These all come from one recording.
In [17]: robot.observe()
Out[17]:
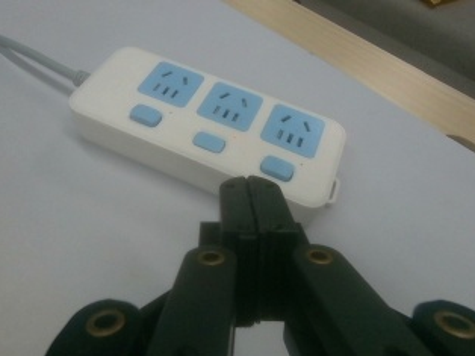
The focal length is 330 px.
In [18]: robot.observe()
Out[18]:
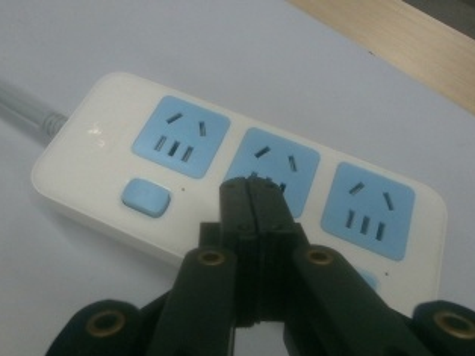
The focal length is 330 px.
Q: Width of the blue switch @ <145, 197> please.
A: About 12 mm.
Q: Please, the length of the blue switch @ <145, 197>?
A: About 18 mm.
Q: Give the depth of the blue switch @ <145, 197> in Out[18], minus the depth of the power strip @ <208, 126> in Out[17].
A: -69 mm.
